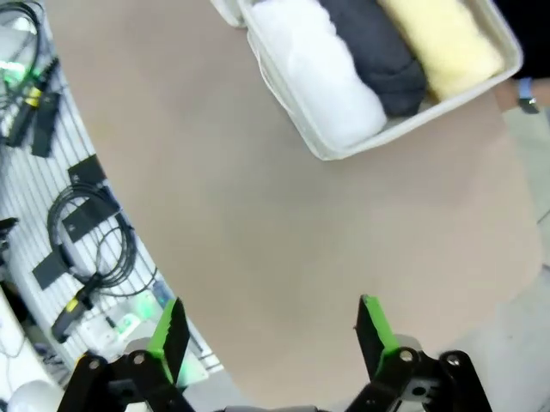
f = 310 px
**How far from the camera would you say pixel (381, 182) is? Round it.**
42 cm or so.

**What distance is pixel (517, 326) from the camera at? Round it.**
It's roughly 141 cm from the lens.

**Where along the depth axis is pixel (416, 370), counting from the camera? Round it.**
8 cm from the camera.

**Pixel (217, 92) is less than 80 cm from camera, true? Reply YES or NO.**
YES

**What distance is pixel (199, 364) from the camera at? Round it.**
The camera is 62 cm from pixel (199, 364).

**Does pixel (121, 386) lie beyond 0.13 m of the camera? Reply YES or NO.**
NO

